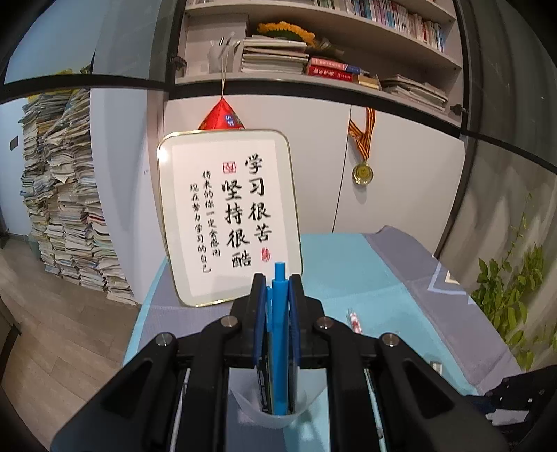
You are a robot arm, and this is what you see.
How far from the camera would you say the blue pen seen at [279, 334] is? Use inches. Leave out the unit.
=> 4.4
What depth would a depth sensor at the camera report for the spot at pixel [221, 269]? Use inches. Leave out the unit.
=> 11.1
Depth to the spot at pixel [405, 118], please. Use inches. Leave out the unit.
=> 20.7
Where along the depth axis is the spot at pixel [395, 246], counting from the camera? Use inches. Leave out the unit.
=> 17.6
For this image, determine the depth of the spot at pixel [318, 322]. Use inches. Leave out the unit.
=> 3.1
Is the spot at pixel [379, 64] nearer to the point the photo was taken from than the spot at pixel [227, 102]? Yes or no?
=> No
